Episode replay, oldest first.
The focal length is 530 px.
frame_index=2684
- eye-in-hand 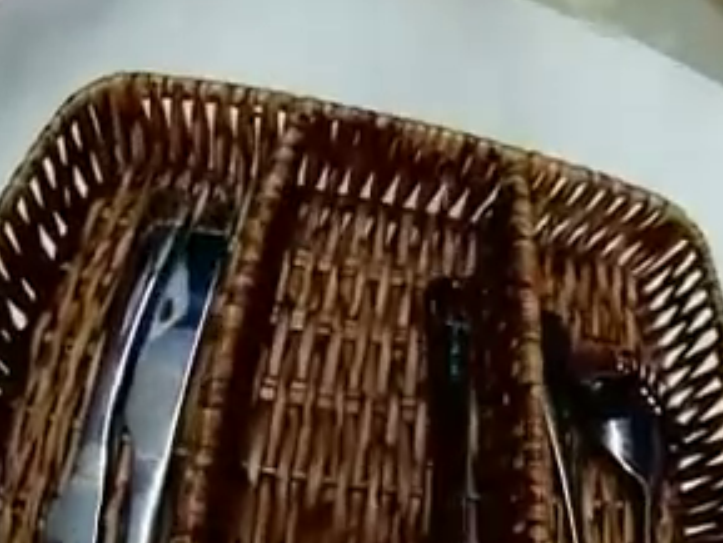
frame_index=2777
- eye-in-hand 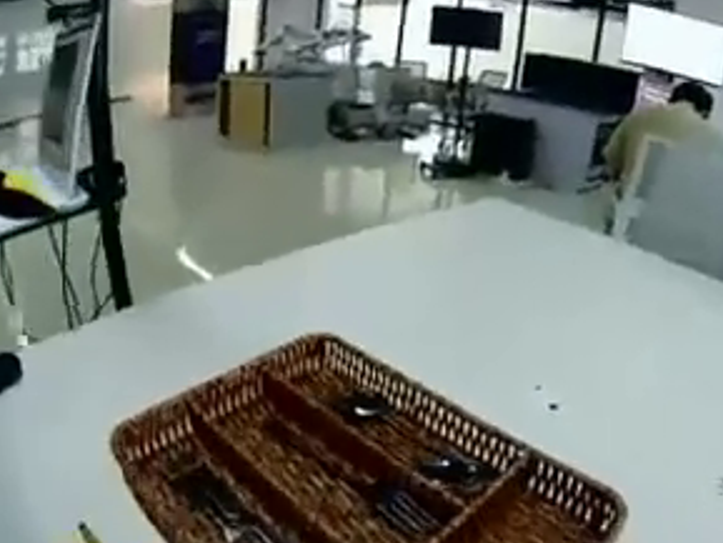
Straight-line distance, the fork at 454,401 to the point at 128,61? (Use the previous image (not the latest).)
10 inches
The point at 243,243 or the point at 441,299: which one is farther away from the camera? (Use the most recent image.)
the point at 243,243
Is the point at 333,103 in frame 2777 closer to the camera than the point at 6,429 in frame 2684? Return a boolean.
false
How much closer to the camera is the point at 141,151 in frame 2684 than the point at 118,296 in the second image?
27 inches
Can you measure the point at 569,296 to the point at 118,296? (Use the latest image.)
30 inches
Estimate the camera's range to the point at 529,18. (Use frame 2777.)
209 inches
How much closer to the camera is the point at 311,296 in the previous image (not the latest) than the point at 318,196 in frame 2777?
149 inches
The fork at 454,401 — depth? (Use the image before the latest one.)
7 inches
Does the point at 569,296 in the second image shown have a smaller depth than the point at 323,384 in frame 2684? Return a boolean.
false
